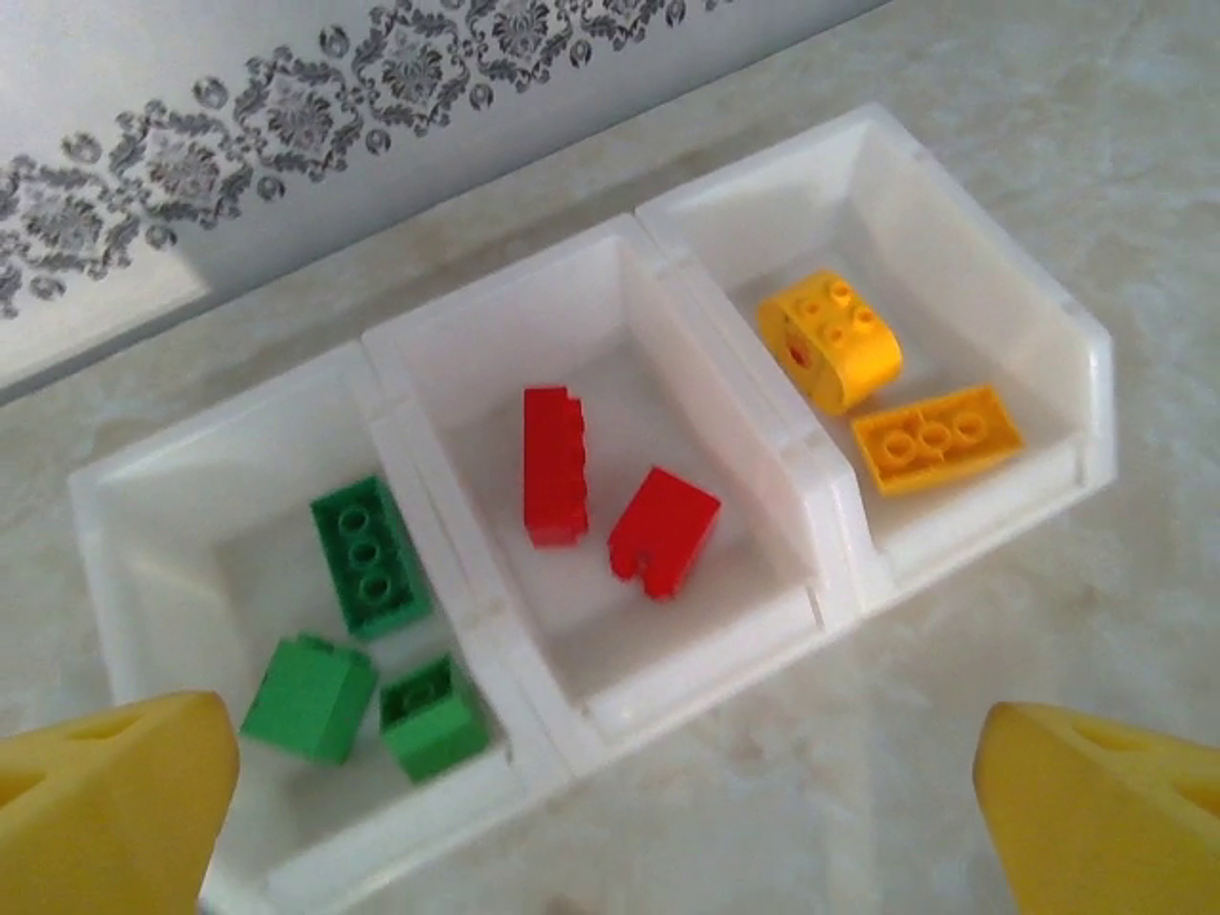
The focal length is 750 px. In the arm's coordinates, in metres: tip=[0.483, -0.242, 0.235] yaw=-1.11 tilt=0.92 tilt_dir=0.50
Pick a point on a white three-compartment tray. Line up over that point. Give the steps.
White three-compartment tray: pixel (839, 517)
Spot straight below the gripper: (631, 804)
Error right in the image ≈ 0.074 m
Error up in the image ≈ 0.087 m
Image right, in the arm's axes = (cos(yaw), sin(yaw)) = (cos(-1.11), sin(-1.11)) = (0.445, -0.896)
Image up, in the arm's axes = (-sin(yaw), cos(yaw)) = (0.896, 0.445)
Move = error right * image right + error up * image up = 0.074 * (0.445, -0.896) + 0.087 * (0.896, 0.445) = (0.111, -0.028) m
Goal = tip + move = (0.483, -0.242) + (0.111, -0.028) = (0.594, -0.270) m
Length of the move = sqrt(0.111^2 + (-0.028)^2) = 0.114 m
Lined up to begin with (within 0.02 m)? 0.114 >= 0.02, so no
